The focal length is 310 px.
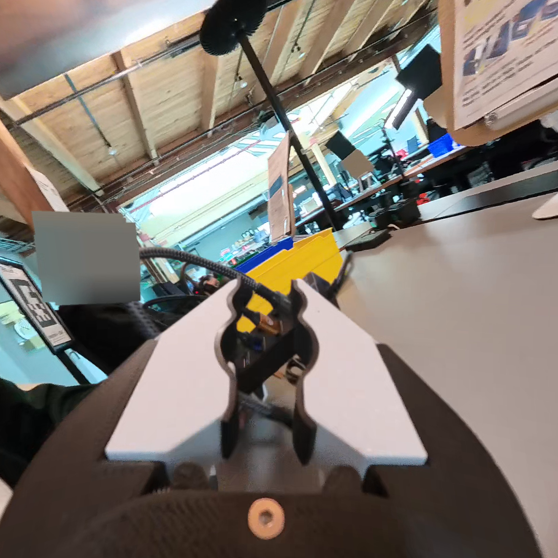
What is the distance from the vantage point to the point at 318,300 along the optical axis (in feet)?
0.376

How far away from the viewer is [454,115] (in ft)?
1.435

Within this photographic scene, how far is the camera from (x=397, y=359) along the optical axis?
3.45 inches

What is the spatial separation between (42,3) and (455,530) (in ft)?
9.492

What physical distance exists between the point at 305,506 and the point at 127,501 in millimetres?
32

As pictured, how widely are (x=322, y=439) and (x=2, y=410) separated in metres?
0.446

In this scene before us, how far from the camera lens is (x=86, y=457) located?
58mm

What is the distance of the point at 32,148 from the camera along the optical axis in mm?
4185

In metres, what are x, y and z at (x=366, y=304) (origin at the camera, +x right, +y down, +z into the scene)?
(0.129, 0.041, 0.457)

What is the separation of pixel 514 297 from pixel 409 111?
221.0 cm

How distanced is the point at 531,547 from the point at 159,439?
0.069 metres

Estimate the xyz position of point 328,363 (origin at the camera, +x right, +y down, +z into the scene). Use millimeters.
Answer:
(14, 24, 84)

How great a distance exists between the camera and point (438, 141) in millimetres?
2213

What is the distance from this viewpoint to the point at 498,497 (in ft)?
0.178

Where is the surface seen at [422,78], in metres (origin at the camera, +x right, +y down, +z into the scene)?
(0.811, -1.123, 1.902)

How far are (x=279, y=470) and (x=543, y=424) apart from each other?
174 millimetres

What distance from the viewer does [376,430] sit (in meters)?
0.066

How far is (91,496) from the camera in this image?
2.01 inches
